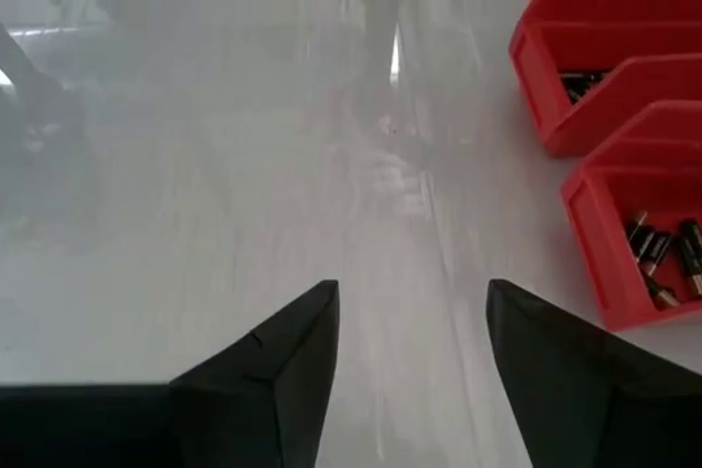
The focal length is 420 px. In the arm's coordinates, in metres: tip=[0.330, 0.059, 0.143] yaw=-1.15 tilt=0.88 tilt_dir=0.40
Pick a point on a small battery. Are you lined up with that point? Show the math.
Small battery: pixel (690, 228)
Where the gripper would land if lowered vertically: (386, 394)
Gap right in the image ~ 0.209 m
Gap up in the image ~ 0.106 m
Image right, in the arm's axes = (cos(yaw), sin(yaw)) = (cos(-1.15), sin(-1.15)) = (0.408, -0.913)
Image up, in the arm's axes = (-sin(yaw), cos(yaw)) = (0.913, 0.408)
Move = gap right * image right + gap up * image up = 0.209 * (0.408, -0.913) + 0.106 * (0.913, 0.408) = (0.182, -0.148) m
New position = tip + move = (0.330, 0.059) + (0.182, -0.148) = (0.512, -0.089) m
Distance to move = sqrt(0.182**2 + (-0.148)**2) = 0.235 m
Lined up (within 0.02 m)? 0.235 >= 0.02, so no
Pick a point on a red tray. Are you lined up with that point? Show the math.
Red tray: pixel (696, 160)
Where the gripper would land if lowered vertically: (386, 394)
Gap right in the image ~ 0.183 m
Gap up in the image ~ 0.122 m
Image right, in the arm's axes = (cos(yaw), sin(yaw)) = (cos(-1.15), sin(-1.15)) = (0.408, -0.913)
Image up, in the arm's axes = (-sin(yaw), cos(yaw)) = (0.913, 0.408)
Move = gap right * image right + gap up * image up = 0.183 * (0.408, -0.913) + 0.122 * (0.913, 0.408) = (0.186, -0.117) m
New position = tip + move = (0.330, 0.059) + (0.186, -0.117) = (0.516, -0.058) m
Distance to move = sqrt(0.186**2 + (-0.117)**2) = 0.220 m
Lined up (within 0.02 m)? 0.220 >= 0.02, so no
